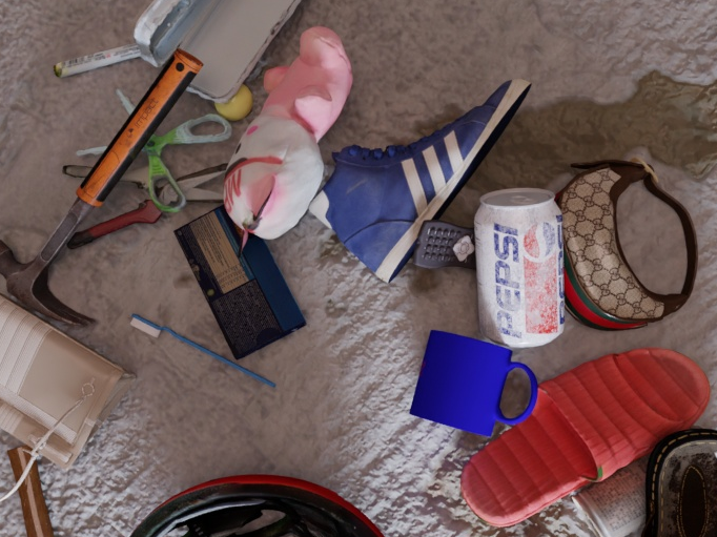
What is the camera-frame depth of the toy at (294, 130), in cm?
93.4
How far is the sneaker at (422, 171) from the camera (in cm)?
94.9
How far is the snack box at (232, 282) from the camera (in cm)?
98.9
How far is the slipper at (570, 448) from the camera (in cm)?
89.5
